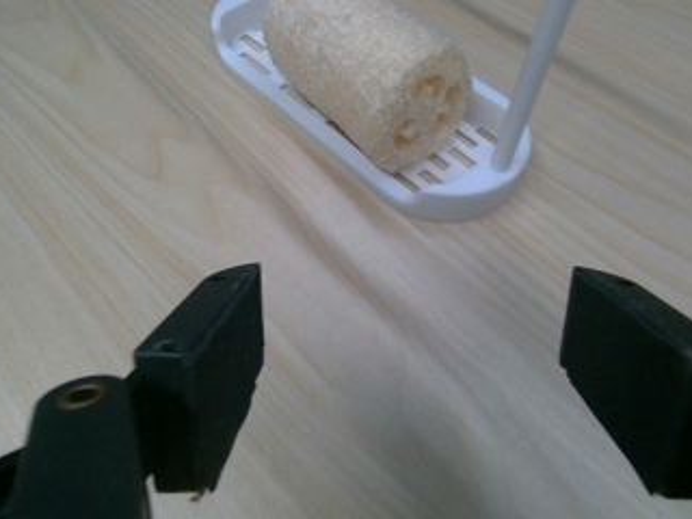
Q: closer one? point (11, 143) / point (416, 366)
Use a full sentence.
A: For point (11, 143) versus point (416, 366), closer to the camera is point (416, 366).
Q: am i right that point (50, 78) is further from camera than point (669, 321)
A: yes
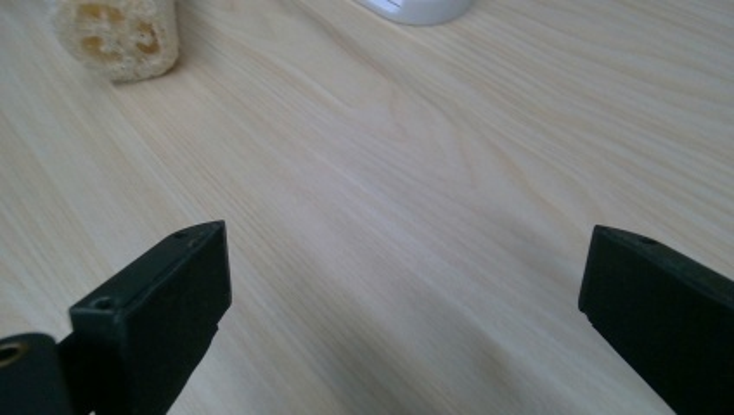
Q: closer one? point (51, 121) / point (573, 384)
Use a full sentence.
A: For point (51, 121) versus point (573, 384), closer to the camera is point (573, 384).
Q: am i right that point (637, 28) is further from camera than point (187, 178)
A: yes
